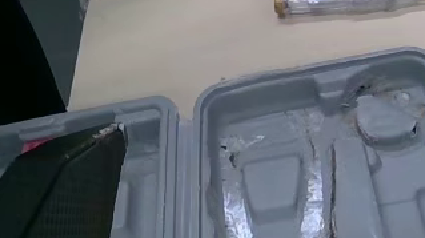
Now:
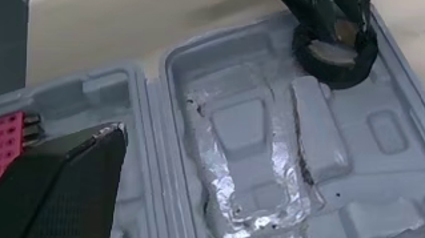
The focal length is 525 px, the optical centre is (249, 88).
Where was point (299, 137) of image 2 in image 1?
[333, 208]
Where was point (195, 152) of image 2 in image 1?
[219, 207]
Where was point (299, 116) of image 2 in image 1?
[336, 182]
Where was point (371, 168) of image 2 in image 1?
out of view
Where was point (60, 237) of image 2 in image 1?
on the gripper
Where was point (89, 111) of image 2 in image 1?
hidden
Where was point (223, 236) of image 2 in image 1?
out of view
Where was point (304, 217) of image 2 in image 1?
out of view
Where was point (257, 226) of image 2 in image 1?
out of view
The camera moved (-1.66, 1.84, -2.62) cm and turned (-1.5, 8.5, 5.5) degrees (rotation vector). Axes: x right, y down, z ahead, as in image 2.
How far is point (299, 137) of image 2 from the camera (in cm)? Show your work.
In image 1: (333, 208)
Lens distortion: small
Without the rotation = (333, 208) rotated by (1.5, -8.5, -5.5) degrees = (264, 187)
Shift in y = 187 - 137 = 50 px
Pixels from centre = 187 - 88 = 99 px
Depth = (focal length * move down - pixels from centre * move ahead) / shift = (525 * 1.84 - 99 * (-2.62)) / 50 = (966 - (-259.38)) / 50 = 1225.38 / 50 = 24.5 cm
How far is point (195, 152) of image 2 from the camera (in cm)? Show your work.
In image 1: (219, 207)
Lens distortion: small
Without the rotation = (219, 207) rotated by (1.5, -8.5, -5.5) degrees = (151, 201)
Shift in y = 201 - 152 = 49 px
Pixels from centre = 201 - 88 = 113 px
Depth = (focal length * move down - pixels from centre * move ahead) / shift = (525 * 1.84 - 113 * (-2.62)) / 49 = (966 - (-296.06)) / 49 = 1262.06 / 49 = 25.8 cm
